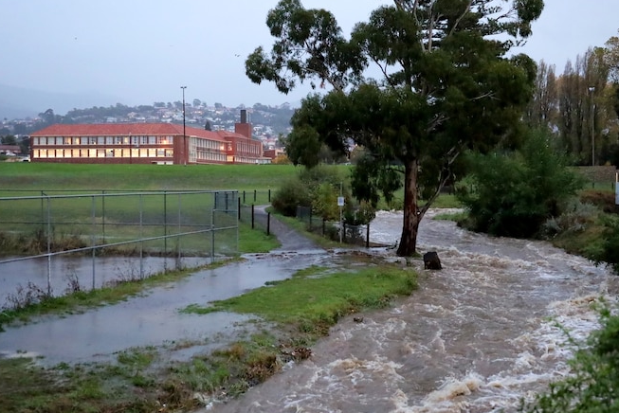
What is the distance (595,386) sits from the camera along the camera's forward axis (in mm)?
5083

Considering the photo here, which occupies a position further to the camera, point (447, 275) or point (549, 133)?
point (549, 133)

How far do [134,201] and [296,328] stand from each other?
40.4m

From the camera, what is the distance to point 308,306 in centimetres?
1553

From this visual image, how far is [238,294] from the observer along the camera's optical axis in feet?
56.1

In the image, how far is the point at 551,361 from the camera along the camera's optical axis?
39.7ft

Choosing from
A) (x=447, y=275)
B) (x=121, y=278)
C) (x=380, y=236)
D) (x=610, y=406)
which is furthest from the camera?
(x=380, y=236)

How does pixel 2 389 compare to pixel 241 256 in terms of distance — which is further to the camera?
pixel 241 256

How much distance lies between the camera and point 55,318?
13572 mm

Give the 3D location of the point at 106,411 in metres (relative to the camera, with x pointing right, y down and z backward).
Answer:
(-2.59, 2.62, -8.88)

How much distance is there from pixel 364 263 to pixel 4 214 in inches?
869

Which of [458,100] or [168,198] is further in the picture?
[168,198]

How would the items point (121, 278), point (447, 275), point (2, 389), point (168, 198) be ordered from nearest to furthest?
point (2, 389) → point (121, 278) → point (447, 275) → point (168, 198)

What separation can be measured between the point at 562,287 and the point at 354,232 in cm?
1247

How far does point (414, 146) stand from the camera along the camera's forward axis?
969 inches

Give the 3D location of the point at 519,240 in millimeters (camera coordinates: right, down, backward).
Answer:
(11306, 1809, -37595)

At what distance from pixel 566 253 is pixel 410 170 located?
9247 mm

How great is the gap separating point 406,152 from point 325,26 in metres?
5.62

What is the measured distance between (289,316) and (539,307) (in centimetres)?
699

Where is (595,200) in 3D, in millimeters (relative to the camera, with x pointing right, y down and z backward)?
(18569, -398, -45429)

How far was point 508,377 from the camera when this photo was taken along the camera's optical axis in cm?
1117

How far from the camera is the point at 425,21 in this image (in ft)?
89.0

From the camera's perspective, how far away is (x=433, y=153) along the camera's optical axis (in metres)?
26.2
